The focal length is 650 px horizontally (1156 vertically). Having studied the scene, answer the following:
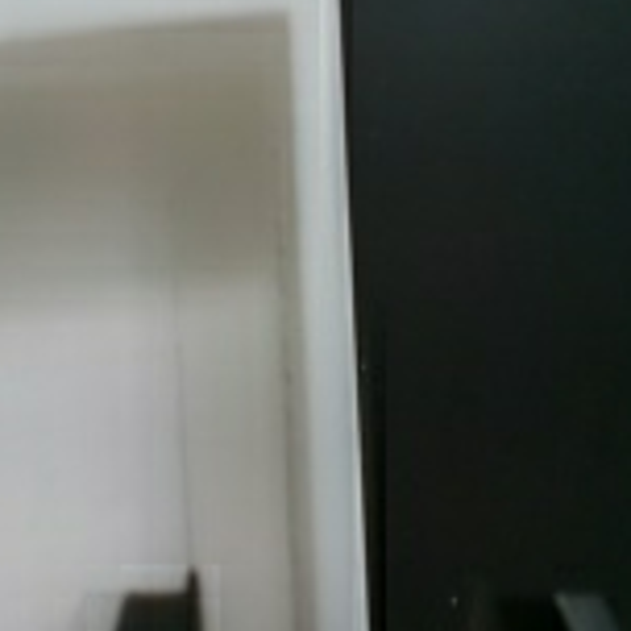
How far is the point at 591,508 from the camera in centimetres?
19.9

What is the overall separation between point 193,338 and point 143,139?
0.106 ft

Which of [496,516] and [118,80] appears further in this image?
[496,516]

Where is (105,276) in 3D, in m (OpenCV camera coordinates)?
(-0.055, -0.006, 0.170)

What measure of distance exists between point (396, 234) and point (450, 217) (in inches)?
0.63

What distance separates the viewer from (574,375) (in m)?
0.196

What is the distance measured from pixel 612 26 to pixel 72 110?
150 mm

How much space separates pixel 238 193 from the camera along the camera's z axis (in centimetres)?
17.4

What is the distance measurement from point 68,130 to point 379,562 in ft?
0.353

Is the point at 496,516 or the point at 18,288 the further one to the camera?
the point at 496,516

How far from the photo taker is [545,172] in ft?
0.625

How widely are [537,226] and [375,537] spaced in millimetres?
69

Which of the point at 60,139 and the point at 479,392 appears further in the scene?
the point at 479,392

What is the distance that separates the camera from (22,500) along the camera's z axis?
0.560ft

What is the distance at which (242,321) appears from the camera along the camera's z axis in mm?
177

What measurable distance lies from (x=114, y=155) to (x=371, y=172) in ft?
0.227

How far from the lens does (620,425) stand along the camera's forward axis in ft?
0.654

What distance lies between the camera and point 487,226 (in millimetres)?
189

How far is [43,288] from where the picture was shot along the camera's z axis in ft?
0.550

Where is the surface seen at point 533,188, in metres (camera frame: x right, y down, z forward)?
(0.062, -0.020, 0.190)

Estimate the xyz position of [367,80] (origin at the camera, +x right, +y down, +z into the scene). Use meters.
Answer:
(0.014, -0.036, 0.180)
